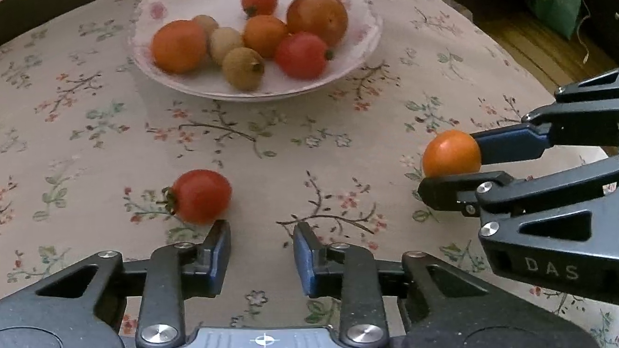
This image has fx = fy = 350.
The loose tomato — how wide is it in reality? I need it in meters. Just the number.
0.029
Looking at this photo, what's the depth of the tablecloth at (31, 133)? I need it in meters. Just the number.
0.213
